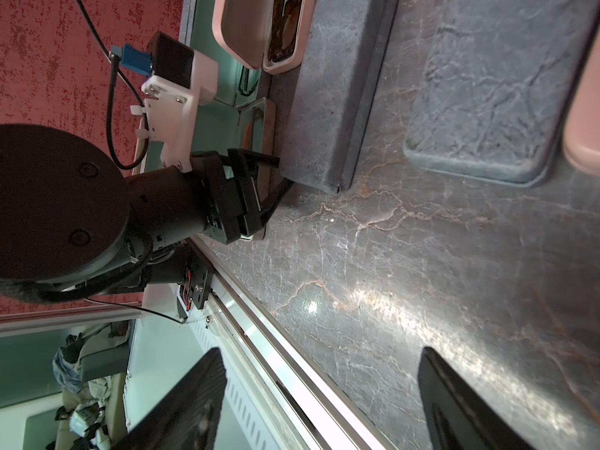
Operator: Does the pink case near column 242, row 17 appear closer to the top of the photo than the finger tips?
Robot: yep
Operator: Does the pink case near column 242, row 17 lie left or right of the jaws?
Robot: left
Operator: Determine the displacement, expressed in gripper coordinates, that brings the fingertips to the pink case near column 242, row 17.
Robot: left: 8.6 cm, up: 15.0 cm, forward: 27.4 cm
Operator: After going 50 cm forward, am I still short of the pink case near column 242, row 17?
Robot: nope
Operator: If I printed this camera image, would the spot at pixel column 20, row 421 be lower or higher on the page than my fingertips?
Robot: lower
